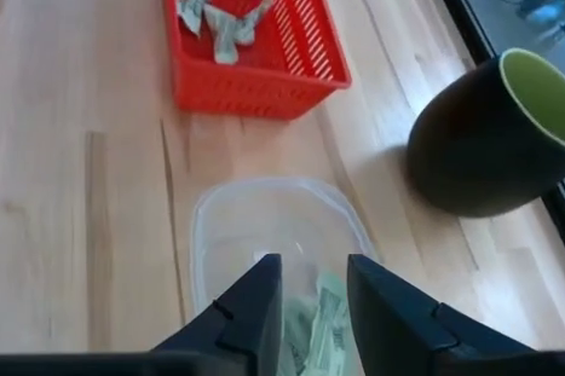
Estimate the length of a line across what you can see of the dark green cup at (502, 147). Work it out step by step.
Physical span ~ 9.4 cm
Endpoints: (454, 82), (538, 195)
Span in the image = sqrt((538 - 454)**2 + (195 - 82)**2) = 141 px
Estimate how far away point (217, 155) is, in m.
0.256
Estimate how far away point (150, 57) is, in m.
0.268
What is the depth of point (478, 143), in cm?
25.2
